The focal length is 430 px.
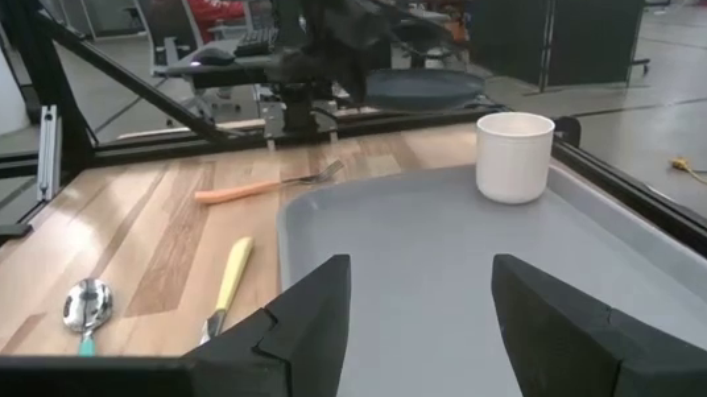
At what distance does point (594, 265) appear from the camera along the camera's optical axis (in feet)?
1.253

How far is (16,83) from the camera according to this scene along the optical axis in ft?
12.108

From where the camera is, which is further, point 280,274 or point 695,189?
point 695,189

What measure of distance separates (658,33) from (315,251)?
624.5cm

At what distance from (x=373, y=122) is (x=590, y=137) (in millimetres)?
2758

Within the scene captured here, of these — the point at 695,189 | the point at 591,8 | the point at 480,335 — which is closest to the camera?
the point at 480,335

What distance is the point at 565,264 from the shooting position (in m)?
0.389

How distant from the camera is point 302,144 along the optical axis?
74.5 centimetres

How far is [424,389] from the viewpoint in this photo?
0.286 meters

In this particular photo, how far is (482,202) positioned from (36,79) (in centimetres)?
66.2

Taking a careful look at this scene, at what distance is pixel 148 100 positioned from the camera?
69.5cm

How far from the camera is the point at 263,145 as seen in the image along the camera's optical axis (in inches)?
29.57

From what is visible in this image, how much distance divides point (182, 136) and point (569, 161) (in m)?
0.634

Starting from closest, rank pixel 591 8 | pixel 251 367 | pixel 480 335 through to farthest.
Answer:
1. pixel 251 367
2. pixel 480 335
3. pixel 591 8

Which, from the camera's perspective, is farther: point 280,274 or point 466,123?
point 466,123

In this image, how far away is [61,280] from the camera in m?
0.446

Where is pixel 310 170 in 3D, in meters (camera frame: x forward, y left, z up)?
(0.643, 0.063, 0.041)

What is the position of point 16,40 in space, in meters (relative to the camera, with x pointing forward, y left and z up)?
(0.627, 0.471, 0.222)

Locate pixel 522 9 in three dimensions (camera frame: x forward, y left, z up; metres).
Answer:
(3.832, -1.557, 1.734)

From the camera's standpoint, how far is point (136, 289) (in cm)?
42.0

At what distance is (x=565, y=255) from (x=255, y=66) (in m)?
0.991

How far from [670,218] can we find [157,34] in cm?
322.2

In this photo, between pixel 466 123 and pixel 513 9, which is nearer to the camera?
pixel 466 123
